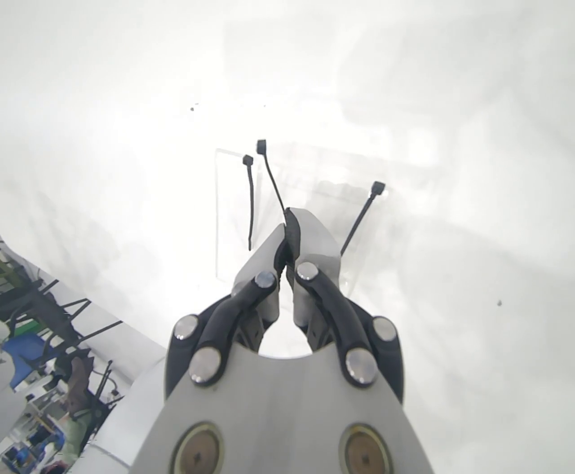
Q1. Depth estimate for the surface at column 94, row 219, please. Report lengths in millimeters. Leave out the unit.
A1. 264

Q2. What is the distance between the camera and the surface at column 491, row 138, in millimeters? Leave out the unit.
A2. 98

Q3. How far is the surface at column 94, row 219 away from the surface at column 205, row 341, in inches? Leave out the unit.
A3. 12.4

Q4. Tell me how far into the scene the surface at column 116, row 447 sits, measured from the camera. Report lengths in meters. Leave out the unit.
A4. 0.374

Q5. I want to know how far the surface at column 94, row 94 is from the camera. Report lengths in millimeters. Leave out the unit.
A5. 181

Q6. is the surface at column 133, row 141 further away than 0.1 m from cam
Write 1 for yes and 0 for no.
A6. 1

